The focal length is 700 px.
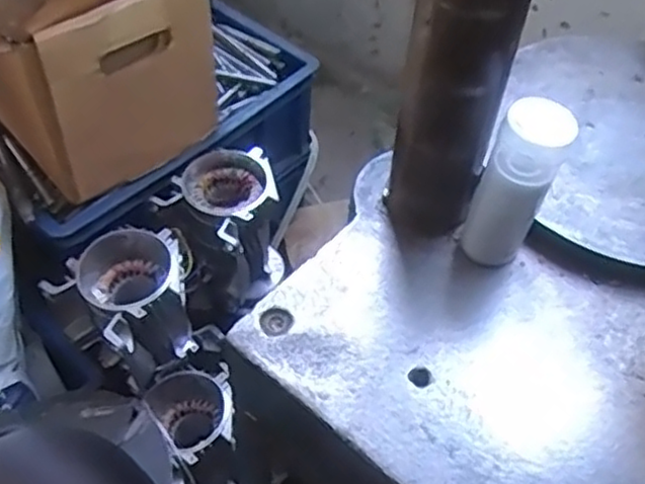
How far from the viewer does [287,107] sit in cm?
88.8

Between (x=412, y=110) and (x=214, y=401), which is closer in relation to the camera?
(x=412, y=110)

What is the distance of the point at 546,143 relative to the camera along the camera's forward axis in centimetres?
41.7

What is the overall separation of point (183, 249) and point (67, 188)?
13.4 cm

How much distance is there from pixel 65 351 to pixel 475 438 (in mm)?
506

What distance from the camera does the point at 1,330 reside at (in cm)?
74.6

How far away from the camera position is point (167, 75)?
2.333 ft

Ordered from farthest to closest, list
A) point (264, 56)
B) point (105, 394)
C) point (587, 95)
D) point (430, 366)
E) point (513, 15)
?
point (264, 56) → point (105, 394) → point (587, 95) → point (430, 366) → point (513, 15)

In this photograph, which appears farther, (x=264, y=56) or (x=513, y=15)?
(x=264, y=56)

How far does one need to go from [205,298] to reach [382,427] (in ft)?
1.458

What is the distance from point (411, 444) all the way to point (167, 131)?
0.466 m

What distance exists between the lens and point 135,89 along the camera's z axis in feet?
2.262

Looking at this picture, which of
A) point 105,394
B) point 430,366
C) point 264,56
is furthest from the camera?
point 264,56

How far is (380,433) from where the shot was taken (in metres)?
0.425

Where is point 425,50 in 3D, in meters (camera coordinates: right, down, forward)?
(0.062, -0.114, 0.419)

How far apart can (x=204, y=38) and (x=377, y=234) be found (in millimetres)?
324

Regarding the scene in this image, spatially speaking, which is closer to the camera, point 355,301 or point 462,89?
point 462,89

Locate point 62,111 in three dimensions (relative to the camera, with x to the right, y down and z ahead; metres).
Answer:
(-0.239, -0.119, 0.644)

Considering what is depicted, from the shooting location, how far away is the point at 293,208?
1003mm

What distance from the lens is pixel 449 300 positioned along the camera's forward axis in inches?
19.22

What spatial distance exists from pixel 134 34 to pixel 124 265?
0.785ft

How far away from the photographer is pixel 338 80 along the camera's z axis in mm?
1298

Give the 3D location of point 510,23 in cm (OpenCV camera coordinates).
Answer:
(10.8, -12.5, 40.3)
